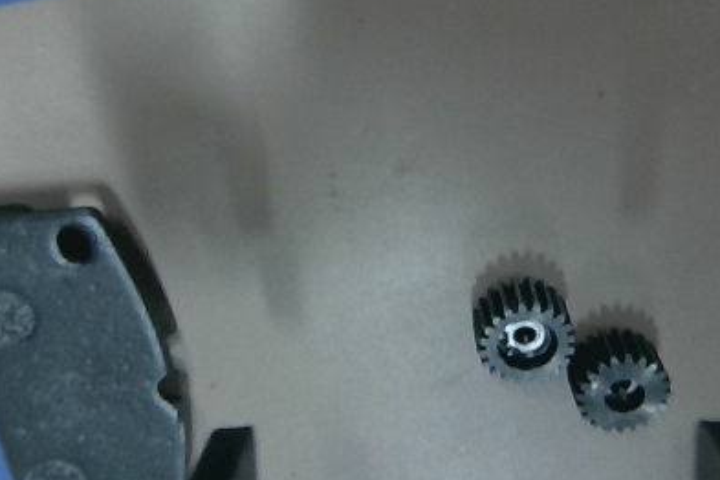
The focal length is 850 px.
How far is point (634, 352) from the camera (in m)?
0.19
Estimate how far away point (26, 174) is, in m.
0.17
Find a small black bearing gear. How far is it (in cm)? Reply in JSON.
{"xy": [524, 338], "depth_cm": 19.0}
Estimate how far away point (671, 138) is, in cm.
17.7
